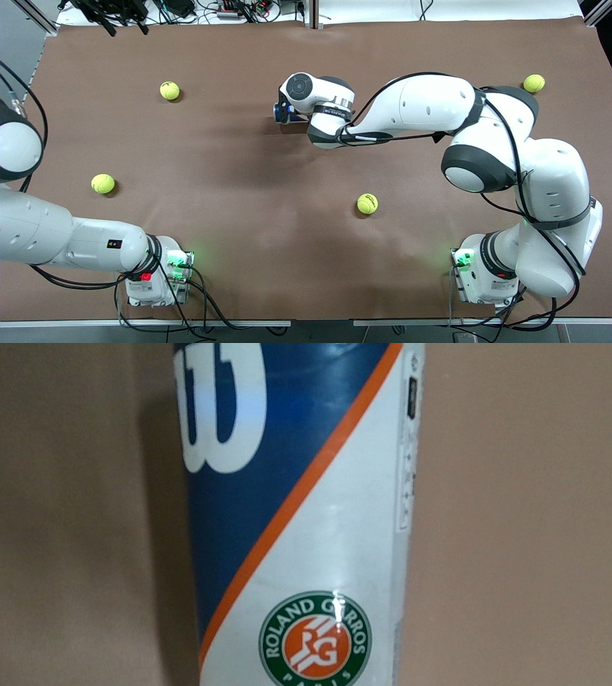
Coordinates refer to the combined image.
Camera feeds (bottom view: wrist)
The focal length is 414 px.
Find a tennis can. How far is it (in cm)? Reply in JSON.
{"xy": [294, 583], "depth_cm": 10.3}
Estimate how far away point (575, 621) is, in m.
0.302
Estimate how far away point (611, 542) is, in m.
0.293
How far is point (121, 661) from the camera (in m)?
0.190
